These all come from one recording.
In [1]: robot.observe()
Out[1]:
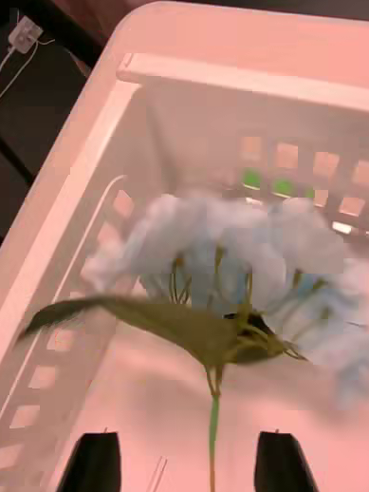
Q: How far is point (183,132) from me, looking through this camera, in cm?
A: 27.1 centimeters
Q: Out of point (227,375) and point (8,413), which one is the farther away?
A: Point (227,375)
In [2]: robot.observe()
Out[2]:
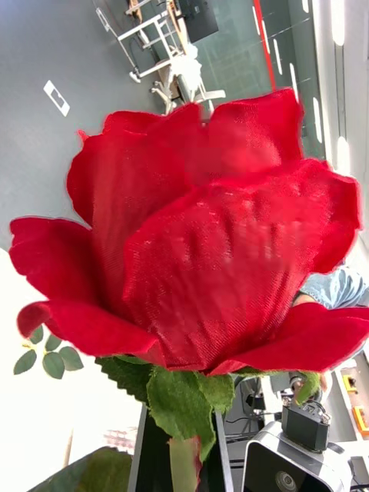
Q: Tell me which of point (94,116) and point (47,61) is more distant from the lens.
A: Point (94,116)
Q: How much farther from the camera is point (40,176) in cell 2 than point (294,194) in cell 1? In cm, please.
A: 145.6 centimeters
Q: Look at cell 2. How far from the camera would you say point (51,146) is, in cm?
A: 191.0 centimeters
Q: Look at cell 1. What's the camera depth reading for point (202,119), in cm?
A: 25.1 centimeters
